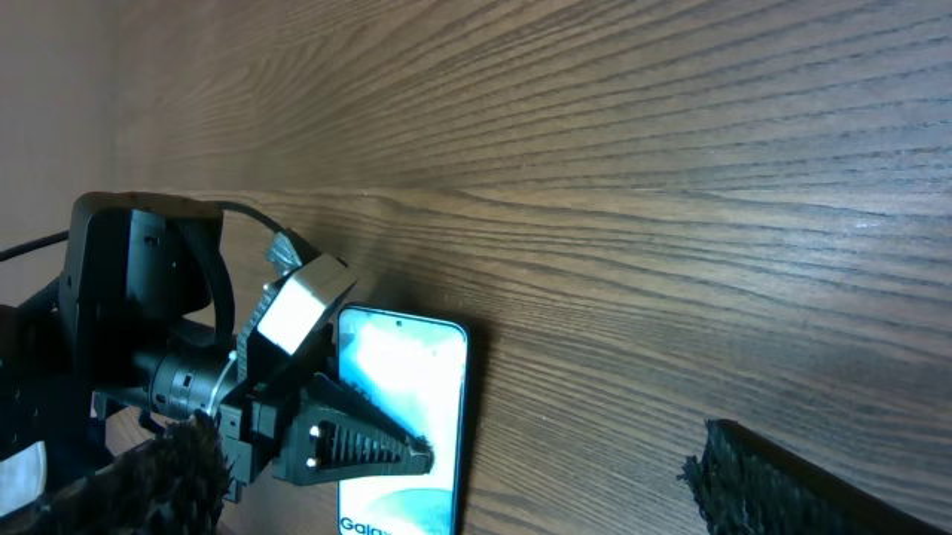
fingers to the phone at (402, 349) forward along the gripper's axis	15.3 centimetres
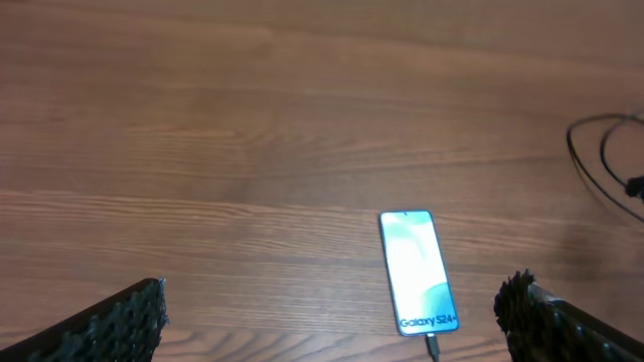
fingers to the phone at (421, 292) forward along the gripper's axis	23.7 centimetres
